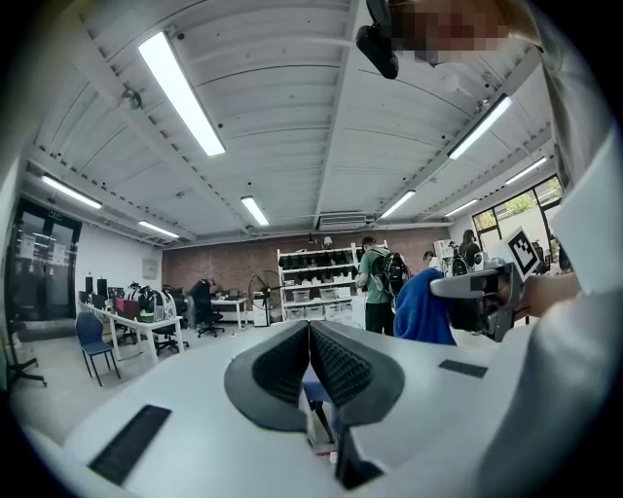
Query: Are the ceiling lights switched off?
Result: No, they are on.
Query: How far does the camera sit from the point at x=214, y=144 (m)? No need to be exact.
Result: ~1.1 meters.
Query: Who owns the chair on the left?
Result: I can't tell from the photo who owns that chair.
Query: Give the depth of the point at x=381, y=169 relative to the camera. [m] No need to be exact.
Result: ~2.3 meters.
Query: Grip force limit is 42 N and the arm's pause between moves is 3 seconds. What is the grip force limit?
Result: The grip force limit is 42 N.
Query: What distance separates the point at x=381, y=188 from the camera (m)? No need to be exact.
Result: ~2.9 meters.
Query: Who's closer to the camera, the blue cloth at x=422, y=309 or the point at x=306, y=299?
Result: The blue cloth at x=422, y=309.
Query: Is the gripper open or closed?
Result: Closed, with its tips together.
